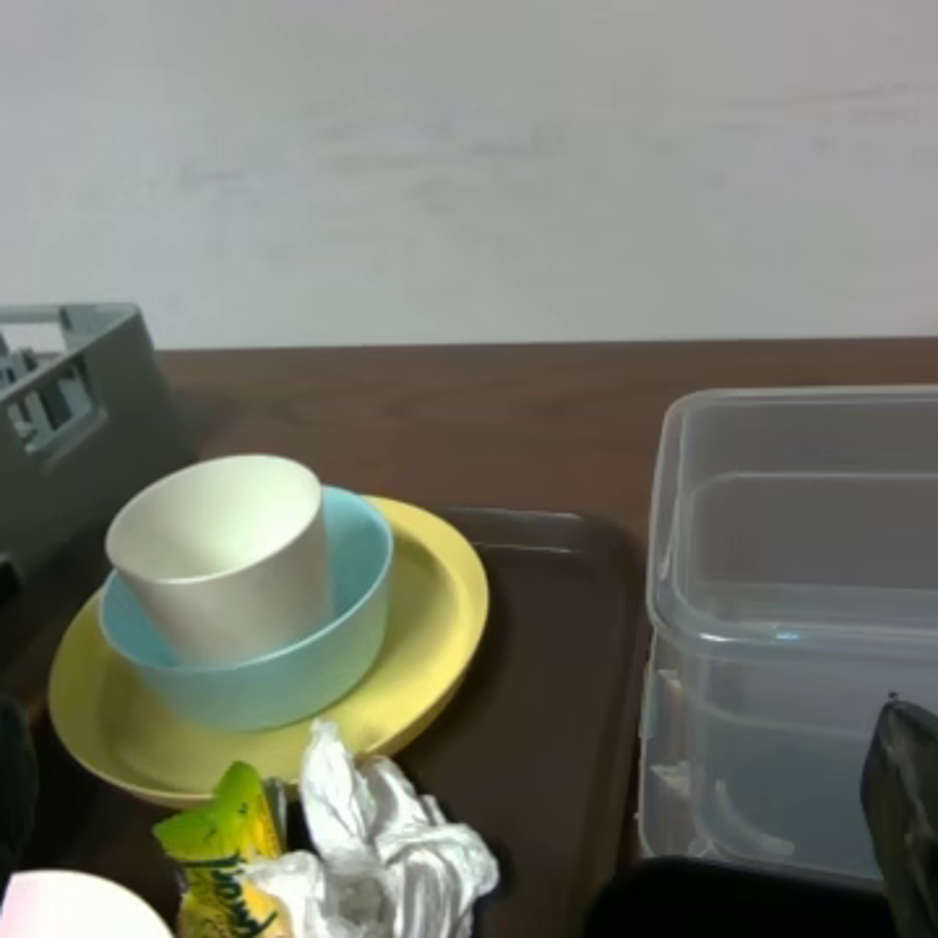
Suppose two copies of the white cup slid sideways at the same speed in opposite directions. Which way, right or left, is the one that exits the photo last going? right
Would the white cup be in the half of this photo touching the neighbouring image if the neighbour went on the right? no
If one sentence says the light blue bowl near <269, 691> is not left of centre and another says the light blue bowl near <269, 691> is not right of centre, which sentence is wrong, the second or the first? the first
